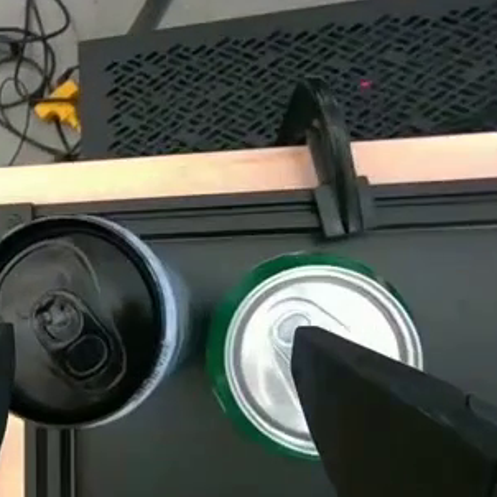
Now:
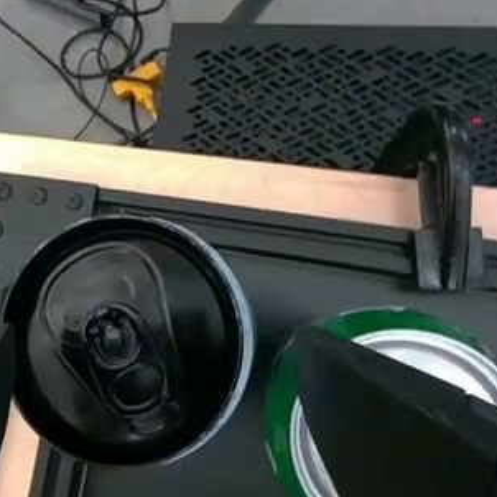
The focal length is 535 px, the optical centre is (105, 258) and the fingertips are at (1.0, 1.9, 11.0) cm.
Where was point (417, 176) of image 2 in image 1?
[307, 143]
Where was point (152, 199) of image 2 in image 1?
[83, 207]
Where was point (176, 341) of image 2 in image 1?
[112, 312]
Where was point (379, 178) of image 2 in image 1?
[276, 150]
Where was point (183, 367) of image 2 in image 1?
[120, 332]
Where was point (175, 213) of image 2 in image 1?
[105, 213]
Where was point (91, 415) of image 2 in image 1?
[52, 389]
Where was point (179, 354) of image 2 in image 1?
[115, 322]
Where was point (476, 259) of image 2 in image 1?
[367, 203]
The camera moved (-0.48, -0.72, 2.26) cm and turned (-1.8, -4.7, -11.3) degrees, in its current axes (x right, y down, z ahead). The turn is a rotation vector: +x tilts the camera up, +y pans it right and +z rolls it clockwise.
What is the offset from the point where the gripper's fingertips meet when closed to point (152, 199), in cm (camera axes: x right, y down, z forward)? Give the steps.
Same point in image 1: (83, 207)
Lens distortion: small
Corrected for the turn = (83, 207) rotated by (1.8, 4.7, 11.3) degrees = (139, 191)
Disparity in x = 139 - 152 = -13 px
Pixels from centre = 139 - 105 = 34 px
Depth = (focal length * move right - pixels from centre * move ahead) / disparity = (535 * (-0.48) - 34 * 2.26) / (-13) = (-256.8 - 76.84) / (-13) = -333.64 / (-13) = 25.7 cm
Right of the camera = (x - centre x) * depth / focal length = (152 - 105) * 25.7 / 535 = 2.3 cm
Down from the camera = (y - centre y) * depth / focal length = (199 - 258) * 25.7 / 535 = -2.8 cm
Offset = (right, down, depth) - fingertips = (2.3, -2.8, 25.7) - (1.0, 1.9, 11.0) = (1.3, -4.7, 14.7) cm
Is that point where the fingertips would close? no
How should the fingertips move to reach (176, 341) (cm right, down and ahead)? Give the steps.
Same point in image 1: (112, 312)
Lens distortion: small
Corrected for the turn = (112, 312) rotated by (1.8, 4.7, 11.3) degrees = (147, 300)
Disparity in y = 300 - 341 = -41 px
Pixels from centre = 300 - 258 = 42 px
Depth = (focal length * move down - pixels from centre * move ahead) / disparity = (535 * (-0.72) - 42 * 2.26) / (-41) = (-385.2 - 94.92) / (-41) = -480.12 / (-41) = 11.7 cm
Right of the camera = (x - centre x) * depth / focal length = (176 - 105) * 11.7 / 535 = 1.6 cm
Down from the camera = (y - centre y) * depth / focal length = (341 - 258) * 11.7 / 535 = 1.8 cm
Offset = (right, down, depth) - fingertips = (1.6, 1.8, 11.7) - (1.0, 1.9, 11.0) = (0.6, -0.1, 0.7) cm
Is that point where the fingertips would close? maybe
